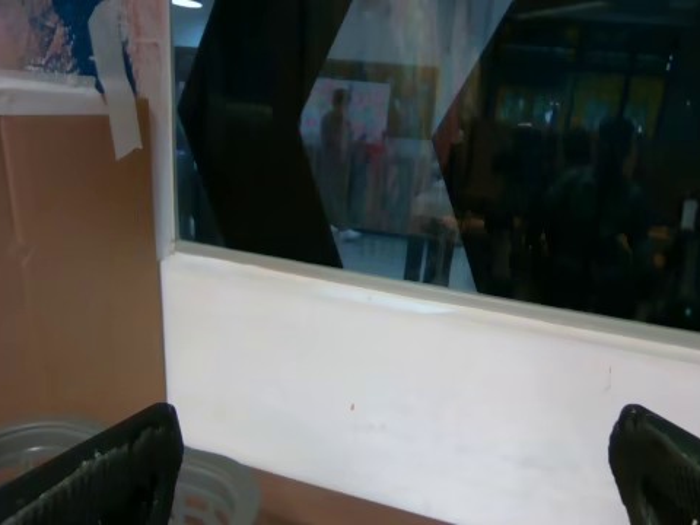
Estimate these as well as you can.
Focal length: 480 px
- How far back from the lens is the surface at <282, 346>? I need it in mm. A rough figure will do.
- 778 mm
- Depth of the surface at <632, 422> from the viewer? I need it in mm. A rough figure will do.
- 84 mm
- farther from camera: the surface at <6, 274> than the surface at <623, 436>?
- yes
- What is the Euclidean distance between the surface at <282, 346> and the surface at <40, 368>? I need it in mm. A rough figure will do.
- 318 mm
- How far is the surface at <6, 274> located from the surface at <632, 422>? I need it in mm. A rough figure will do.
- 654 mm
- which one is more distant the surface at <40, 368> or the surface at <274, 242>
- the surface at <274, 242>
